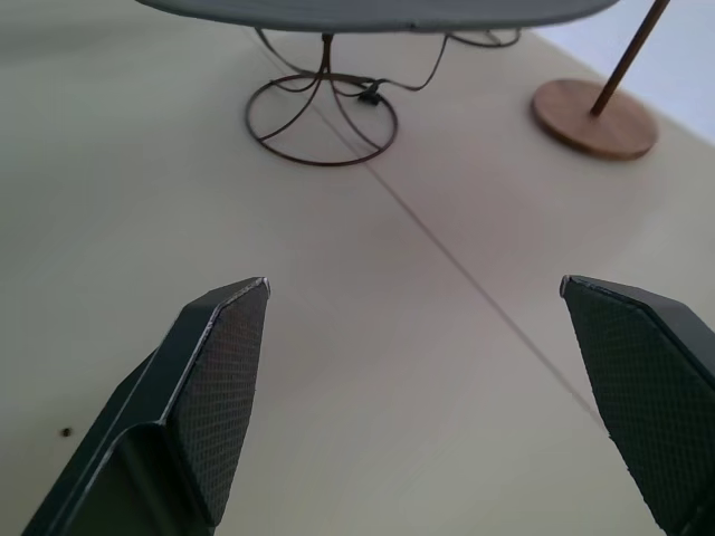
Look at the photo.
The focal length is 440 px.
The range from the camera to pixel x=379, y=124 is 47 centimeters.
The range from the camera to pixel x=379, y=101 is 49 centimeters.
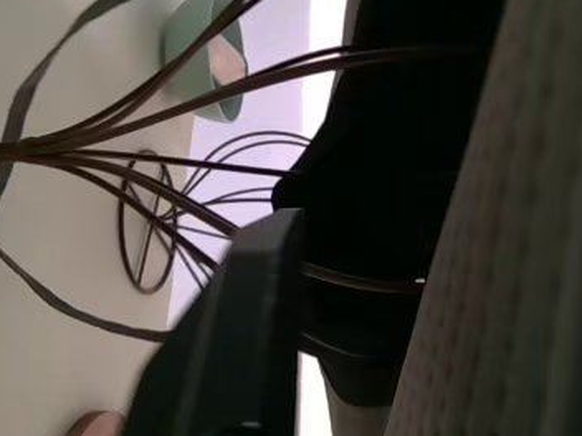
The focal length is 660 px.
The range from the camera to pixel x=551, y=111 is 6 centimeters.
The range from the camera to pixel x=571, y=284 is 6 centimeters.
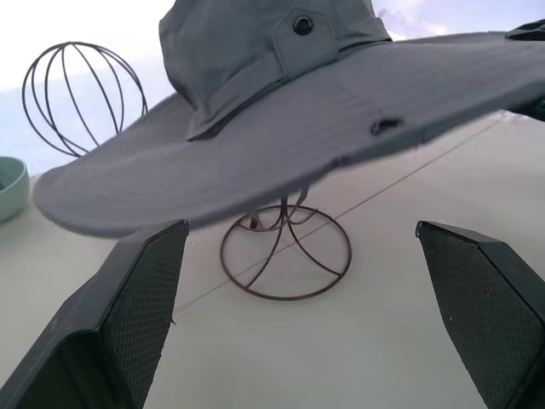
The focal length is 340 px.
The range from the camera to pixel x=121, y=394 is 6 centimeters.
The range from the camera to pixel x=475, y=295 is 7 centimeters.
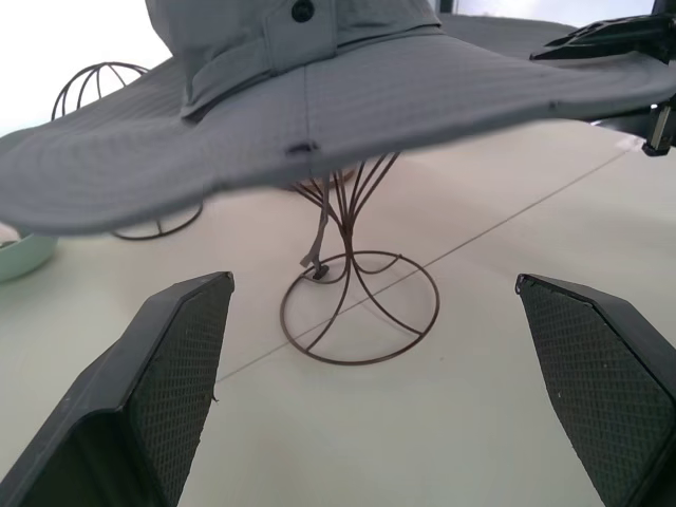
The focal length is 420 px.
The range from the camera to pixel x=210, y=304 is 9 centimeters.
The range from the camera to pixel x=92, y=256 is 50 centimeters.
